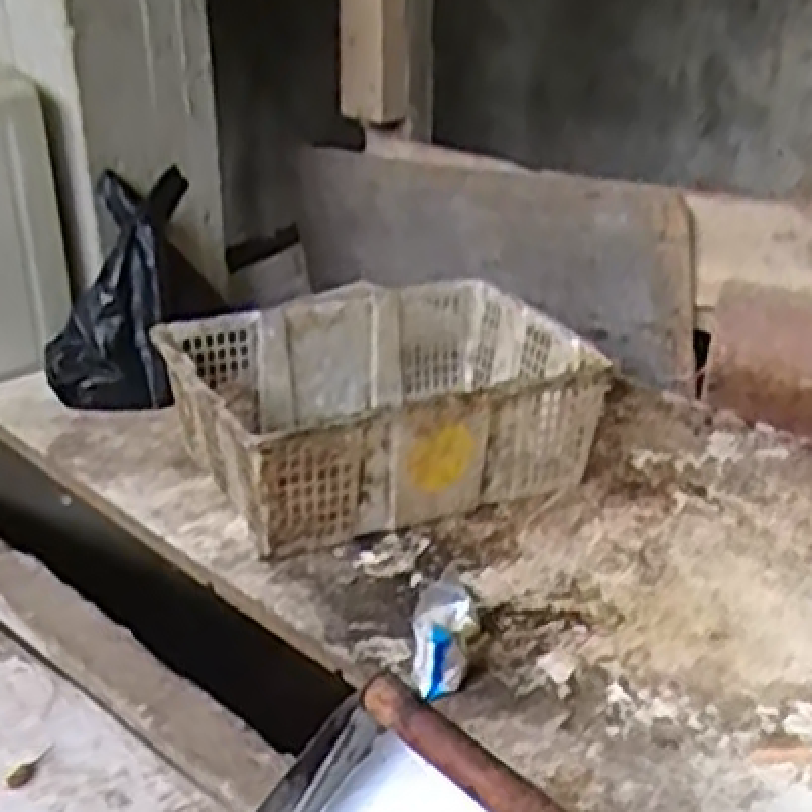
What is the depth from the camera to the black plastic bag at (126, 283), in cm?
159.7
